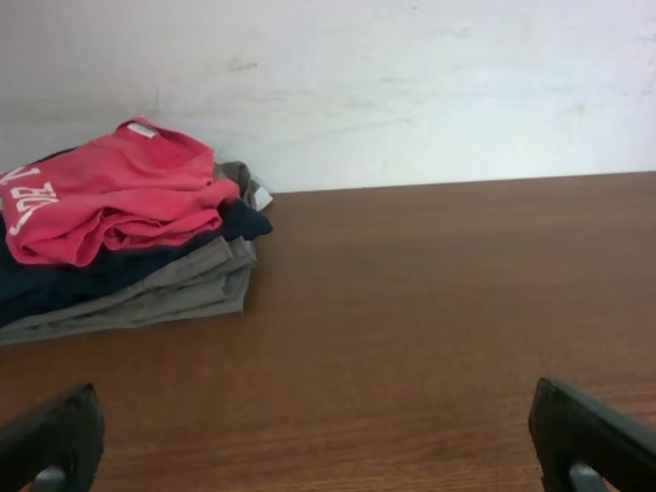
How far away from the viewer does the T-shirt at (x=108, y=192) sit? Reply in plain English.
That's 40.4 cm.
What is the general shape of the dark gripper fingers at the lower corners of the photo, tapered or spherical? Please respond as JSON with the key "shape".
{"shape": "tapered"}
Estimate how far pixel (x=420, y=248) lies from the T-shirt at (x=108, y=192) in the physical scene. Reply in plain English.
My estimate is 31.9 cm.
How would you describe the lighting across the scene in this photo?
Bright and fairly even
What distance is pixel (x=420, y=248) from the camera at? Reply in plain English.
Roughly 48.9 cm.
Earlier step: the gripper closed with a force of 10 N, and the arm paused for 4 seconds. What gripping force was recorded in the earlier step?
10 N
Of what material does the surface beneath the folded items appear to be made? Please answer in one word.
Wood
